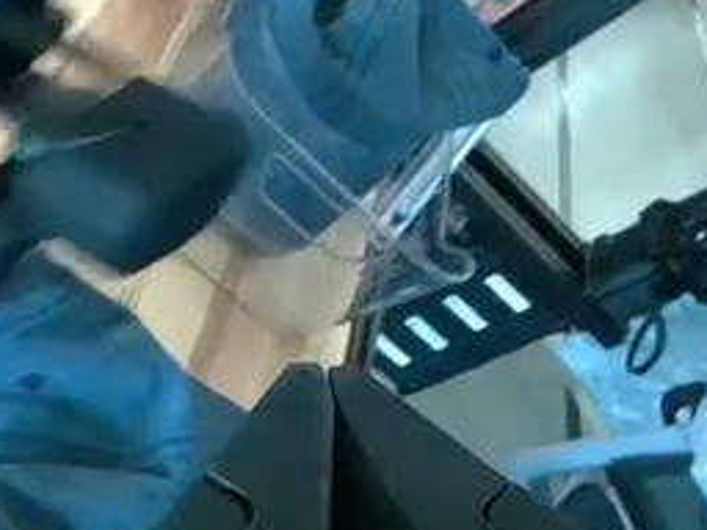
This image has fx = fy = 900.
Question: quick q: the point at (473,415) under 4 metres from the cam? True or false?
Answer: true

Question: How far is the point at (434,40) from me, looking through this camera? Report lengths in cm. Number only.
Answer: 51.1

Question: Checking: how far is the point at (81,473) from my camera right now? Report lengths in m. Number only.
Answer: 0.318

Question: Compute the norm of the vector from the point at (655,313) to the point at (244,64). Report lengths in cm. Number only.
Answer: 47.6

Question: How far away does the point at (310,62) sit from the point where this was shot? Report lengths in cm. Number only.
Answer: 44.9

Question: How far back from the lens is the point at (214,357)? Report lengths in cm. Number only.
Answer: 44.8

